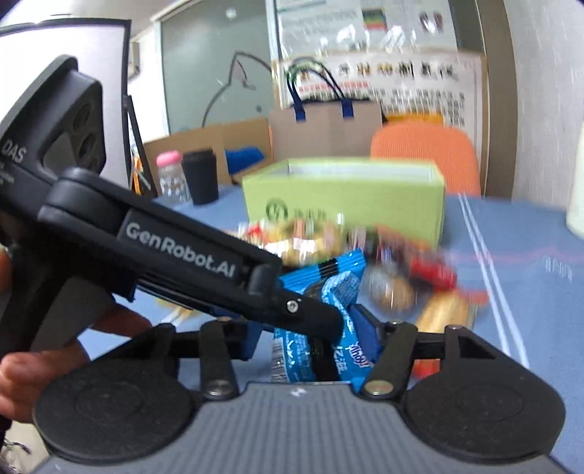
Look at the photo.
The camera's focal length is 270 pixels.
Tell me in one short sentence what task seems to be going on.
A hand-held gripper seems to be picking up or placing a blue packet on the table.
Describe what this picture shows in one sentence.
A black gripper holds a blue and white packet over a blue-covered table with other snack packets, a light green box, and an orange chair and boards in the background.
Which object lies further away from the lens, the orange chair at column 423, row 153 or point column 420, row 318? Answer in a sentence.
As for the orange chair at column 423, row 153 and point column 420, row 318, the farther away is the orange chair at column 423, row 153.
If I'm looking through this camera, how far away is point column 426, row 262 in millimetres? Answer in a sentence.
From the viewpoint of this photo, point column 426, row 262 is 230 mm away.
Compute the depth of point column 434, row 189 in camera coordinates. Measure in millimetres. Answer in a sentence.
Point column 434, row 189 appears at a camera distance of 293 mm.
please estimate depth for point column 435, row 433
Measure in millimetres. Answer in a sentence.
The range from the camera to point column 435, row 433 is 38 mm.
